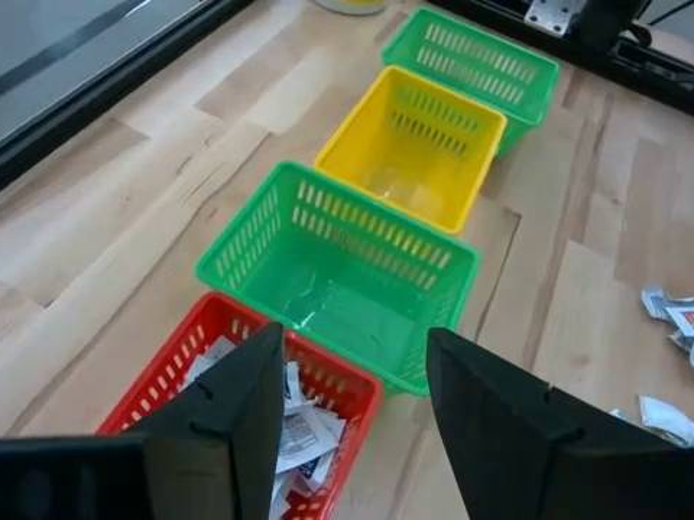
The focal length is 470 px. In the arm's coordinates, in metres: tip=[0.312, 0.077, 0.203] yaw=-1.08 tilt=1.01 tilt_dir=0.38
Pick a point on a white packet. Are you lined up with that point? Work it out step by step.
White packet: at (307, 439)
Spot straight below the gripper: (285, 494)
Error right in the picture ≈ 0.009 m
Error up in the picture ≈ 0.023 m
Picture right, in the arm's axes = (cos(yaw), sin(yaw)) = (cos(-1.08), sin(-1.08)) = (0.471, -0.882)
Picture up, in the arm's axes = (-sin(yaw), cos(yaw)) = (0.882, 0.471)
Move = error right × picture right + error up × picture up = 0.009 × (0.471, -0.882) + 0.023 × (0.882, 0.471) = (0.025, 0.003) m
New position = tip + move = (0.312, 0.077) + (0.025, 0.003) = (0.337, 0.080) m
Length of the move = √(0.025² + 0.003²) = 0.025 m
Lined up (within 0.02 m)? 0.025 ≥ 0.02, so no
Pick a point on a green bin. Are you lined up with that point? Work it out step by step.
Green bin: at (323, 259)
Spot straight below the gripper: (285, 494)
Error right in the picture ≈ 0.024 m
Error up in the picture ≈ 0.168 m
Picture right, in the arm's axes = (cos(yaw), sin(yaw)) = (cos(-1.08), sin(-1.08)) = (0.471, -0.882)
Picture up, in the arm's axes = (-sin(yaw), cos(yaw)) = (0.882, 0.471)
Move = error right × picture right + error up × picture up = 0.024 × (0.471, -0.882) + 0.168 × (0.882, 0.471) = (0.159, 0.058) m
New position = tip + move = (0.312, 0.077) + (0.159, 0.058) = (0.471, 0.135) m
Length of the move = √(0.159² + 0.058²) = 0.169 m
Lined up (within 0.02 m)? 0.169 ≥ 0.02, so no
